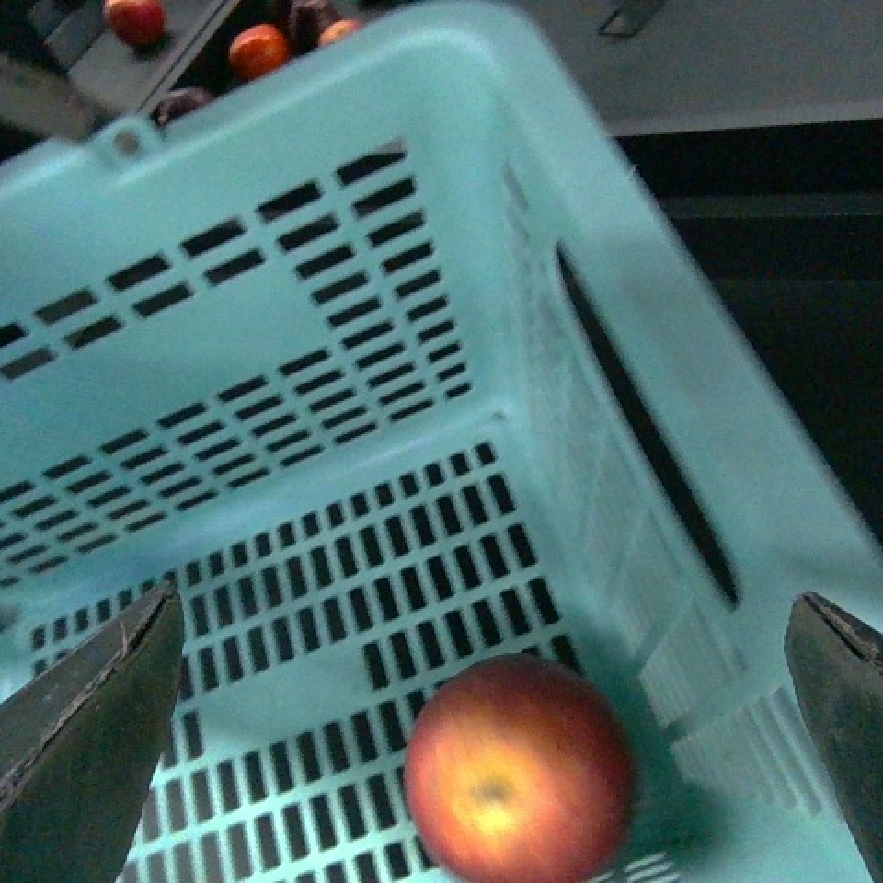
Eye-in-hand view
Give the along-axis distance from the fingertip plane to the basket at (355, 354). Use cm. Just the number. Answer: 22
Is the basket at (355, 354) on the gripper's right or left side? Answer: left
is the apple at (519, 755) left of the jaws
(yes/no) Answer: no
